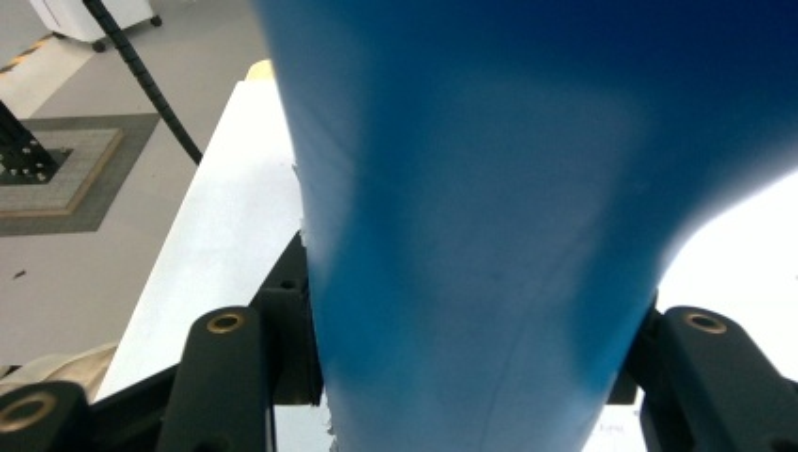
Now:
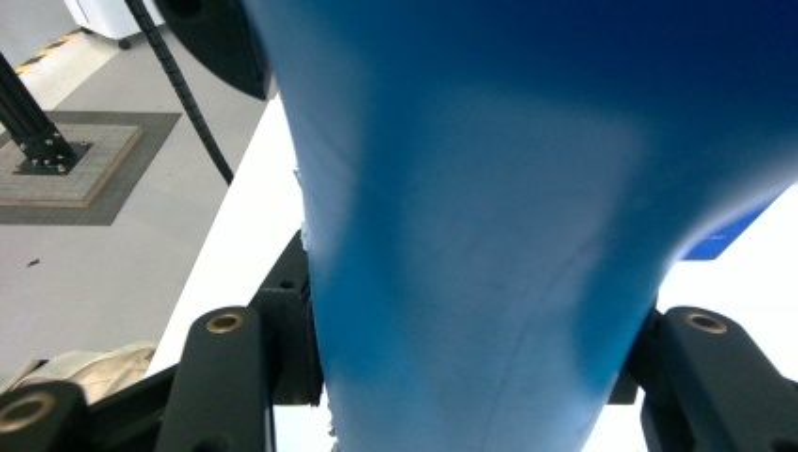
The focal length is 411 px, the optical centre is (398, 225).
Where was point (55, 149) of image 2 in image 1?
[34, 158]
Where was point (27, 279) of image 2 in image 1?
[14, 291]
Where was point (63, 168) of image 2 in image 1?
[43, 176]
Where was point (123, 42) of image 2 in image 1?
[97, 44]
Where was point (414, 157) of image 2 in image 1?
moved
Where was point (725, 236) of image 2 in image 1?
hidden
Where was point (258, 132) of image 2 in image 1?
[223, 111]
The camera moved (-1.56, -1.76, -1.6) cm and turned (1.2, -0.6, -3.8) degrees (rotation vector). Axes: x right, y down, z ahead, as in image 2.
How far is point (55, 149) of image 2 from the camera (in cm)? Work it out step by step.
Same point in image 1: (34, 158)
Lens distortion: small
Corrected for the turn = (34, 158) rotated by (-1.2, 0.6, 3.8) degrees = (48, 144)
Disparity in x = 48 − 55 = -7 px, too small to triangulate
Depth ≈ 154.8 cm
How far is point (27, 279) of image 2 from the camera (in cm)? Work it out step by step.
Same point in image 1: (14, 291)
Lens distortion: small
Corrected for the turn = (14, 291) rotated by (-1.2, 0.6, 3.8) degrees = (17, 274)
Disparity in x = 17 − 27 = -10 px
Pixels from centre = 17 − 398 = -381 px
Depth = (focal length × move right − pixels from centre × move ahead) / disparity = (411 × (-1.56) − (-381) × (-1.6)) / (-10) = (-641.16 − 609.6) / (-10) = -1250.76 / (-10) = 125.1 cm
